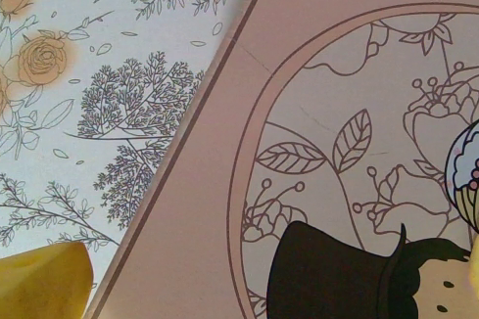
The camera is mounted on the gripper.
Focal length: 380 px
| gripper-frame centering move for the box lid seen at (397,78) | right: 3.1 centimetres, then up: 3.7 centimetres |
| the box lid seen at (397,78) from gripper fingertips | 5.5 centimetres |
